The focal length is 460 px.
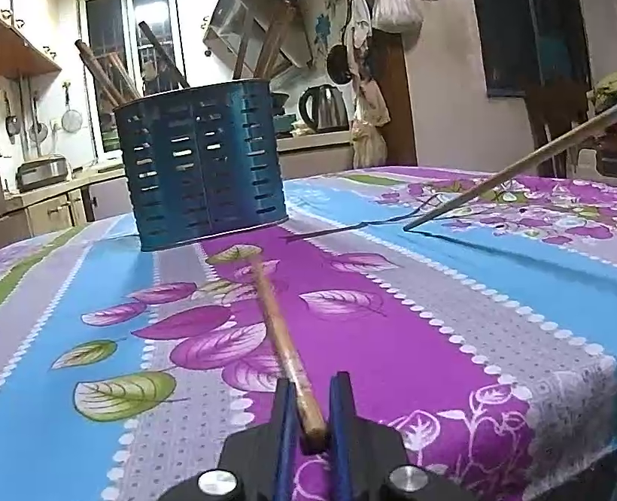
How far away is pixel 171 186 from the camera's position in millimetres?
402

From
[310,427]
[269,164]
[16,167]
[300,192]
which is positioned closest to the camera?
[310,427]

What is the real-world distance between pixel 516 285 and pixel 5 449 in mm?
222

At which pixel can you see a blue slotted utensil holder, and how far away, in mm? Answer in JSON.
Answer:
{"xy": [203, 162], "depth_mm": 404}

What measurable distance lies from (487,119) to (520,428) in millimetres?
1729

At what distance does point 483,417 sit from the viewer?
11.1cm

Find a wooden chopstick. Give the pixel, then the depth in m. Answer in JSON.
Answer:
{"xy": [282, 327], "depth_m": 0.181}

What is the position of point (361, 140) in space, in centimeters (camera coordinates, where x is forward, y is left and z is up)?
(159.6, -18.6, 39.0)

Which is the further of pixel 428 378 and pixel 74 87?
pixel 74 87

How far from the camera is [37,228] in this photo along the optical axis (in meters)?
1.546

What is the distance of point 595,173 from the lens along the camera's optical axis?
1530 millimetres

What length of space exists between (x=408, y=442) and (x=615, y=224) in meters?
0.254

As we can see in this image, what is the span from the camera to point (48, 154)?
3.018 meters

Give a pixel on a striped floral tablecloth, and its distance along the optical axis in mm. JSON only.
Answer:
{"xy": [538, 327], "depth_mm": 155}

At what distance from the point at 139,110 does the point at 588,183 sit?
0.455 metres

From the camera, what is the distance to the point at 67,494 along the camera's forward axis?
0.100m

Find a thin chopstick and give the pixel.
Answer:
[538, 154]

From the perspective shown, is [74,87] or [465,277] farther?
[74,87]

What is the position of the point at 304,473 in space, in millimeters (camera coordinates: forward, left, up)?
(102, 1, -54)

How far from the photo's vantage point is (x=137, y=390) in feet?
0.512

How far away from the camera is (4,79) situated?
253.6cm
